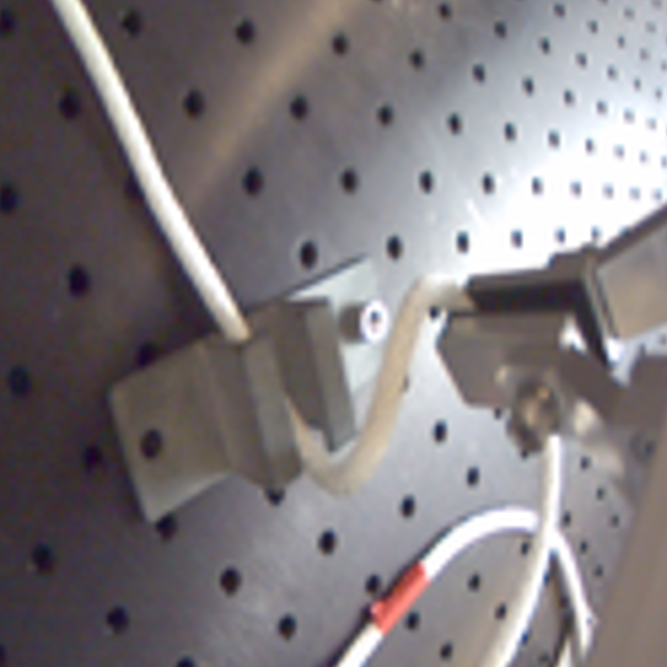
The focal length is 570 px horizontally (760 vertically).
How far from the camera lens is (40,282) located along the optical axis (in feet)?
0.423

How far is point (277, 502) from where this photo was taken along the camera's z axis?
0.557ft

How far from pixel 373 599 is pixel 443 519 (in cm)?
3.7

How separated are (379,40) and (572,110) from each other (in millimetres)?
125

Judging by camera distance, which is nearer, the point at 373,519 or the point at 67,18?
the point at 67,18

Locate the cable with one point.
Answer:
[164, 223]

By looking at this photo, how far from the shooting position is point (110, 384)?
0.140m

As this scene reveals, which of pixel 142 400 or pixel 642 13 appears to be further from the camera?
pixel 642 13

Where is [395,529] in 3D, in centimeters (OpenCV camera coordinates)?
(2.2, 5.2, 19.6)

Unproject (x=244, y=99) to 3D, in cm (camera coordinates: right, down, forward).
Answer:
(-2.6, -5.2, 16.0)

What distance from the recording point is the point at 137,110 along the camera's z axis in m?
0.142

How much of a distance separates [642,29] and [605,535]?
241 mm

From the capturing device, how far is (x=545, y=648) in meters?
0.255

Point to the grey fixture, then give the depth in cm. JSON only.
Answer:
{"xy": [271, 395], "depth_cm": 13.5}

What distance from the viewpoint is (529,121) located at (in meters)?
0.237

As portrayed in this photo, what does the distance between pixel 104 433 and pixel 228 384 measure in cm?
3.5

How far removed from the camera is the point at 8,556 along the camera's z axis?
0.124m

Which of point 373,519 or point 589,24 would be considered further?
point 589,24

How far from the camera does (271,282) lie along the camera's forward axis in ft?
0.545
